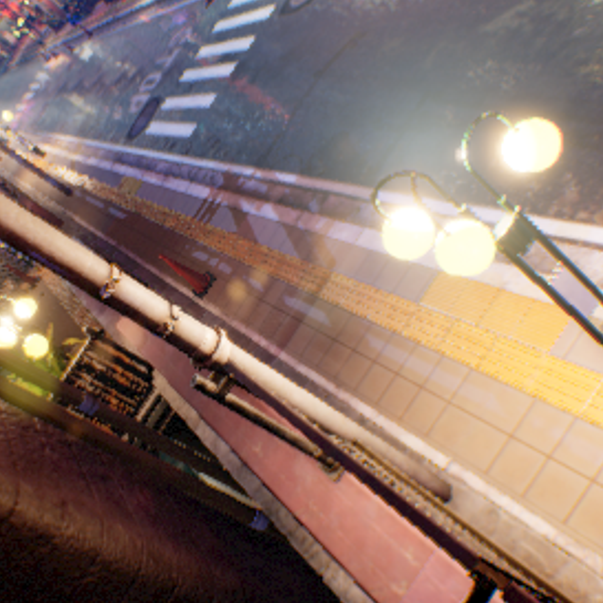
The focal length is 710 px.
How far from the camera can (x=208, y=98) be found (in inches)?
599

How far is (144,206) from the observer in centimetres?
1391

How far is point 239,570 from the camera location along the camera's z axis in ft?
21.8

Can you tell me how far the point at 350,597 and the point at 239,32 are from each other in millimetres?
13659

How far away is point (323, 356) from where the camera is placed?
24.4 ft

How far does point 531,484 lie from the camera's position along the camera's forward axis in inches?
202

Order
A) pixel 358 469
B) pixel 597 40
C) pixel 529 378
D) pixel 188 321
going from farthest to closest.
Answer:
1. pixel 597 40
2. pixel 529 378
3. pixel 188 321
4. pixel 358 469

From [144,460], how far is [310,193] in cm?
455

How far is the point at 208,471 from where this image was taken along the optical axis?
860 cm

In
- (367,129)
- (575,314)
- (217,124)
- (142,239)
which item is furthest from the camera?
(217,124)

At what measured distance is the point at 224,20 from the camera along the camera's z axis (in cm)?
1742

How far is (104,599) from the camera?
5488 mm

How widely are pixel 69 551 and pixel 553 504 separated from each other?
3.48 m

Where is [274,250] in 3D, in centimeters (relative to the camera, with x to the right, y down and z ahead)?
(-42, -66, 928)

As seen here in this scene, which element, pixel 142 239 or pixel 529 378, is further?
pixel 142 239

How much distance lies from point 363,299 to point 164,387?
9.97ft

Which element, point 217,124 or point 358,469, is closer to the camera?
point 358,469

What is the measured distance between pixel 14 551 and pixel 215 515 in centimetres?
311

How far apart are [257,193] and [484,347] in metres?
5.81

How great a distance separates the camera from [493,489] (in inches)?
209

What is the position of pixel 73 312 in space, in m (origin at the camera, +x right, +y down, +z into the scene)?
(-4.47, 0.22, 13.17)

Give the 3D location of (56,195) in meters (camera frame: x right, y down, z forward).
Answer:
(-7.44, -3.17, 20.31)

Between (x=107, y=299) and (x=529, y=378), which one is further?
(x=529, y=378)
